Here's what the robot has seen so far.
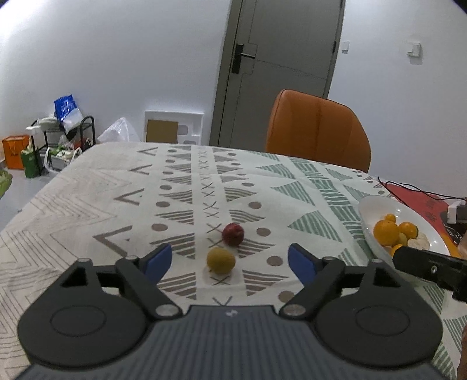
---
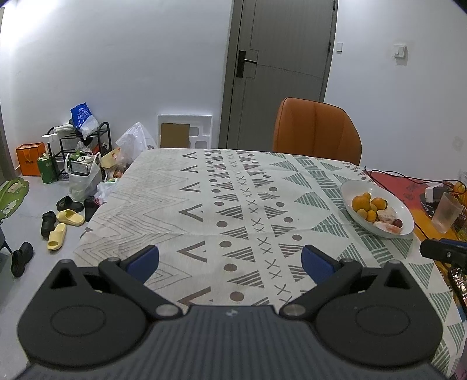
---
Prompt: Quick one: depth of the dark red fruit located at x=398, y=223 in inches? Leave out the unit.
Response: 14.6

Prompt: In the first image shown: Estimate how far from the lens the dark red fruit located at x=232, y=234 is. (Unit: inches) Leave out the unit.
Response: 9.0

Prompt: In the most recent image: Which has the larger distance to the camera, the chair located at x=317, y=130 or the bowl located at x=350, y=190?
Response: chair

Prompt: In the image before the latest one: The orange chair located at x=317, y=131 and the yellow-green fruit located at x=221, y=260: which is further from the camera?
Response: orange chair

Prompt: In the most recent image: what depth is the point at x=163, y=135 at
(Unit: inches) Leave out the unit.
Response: 67.1

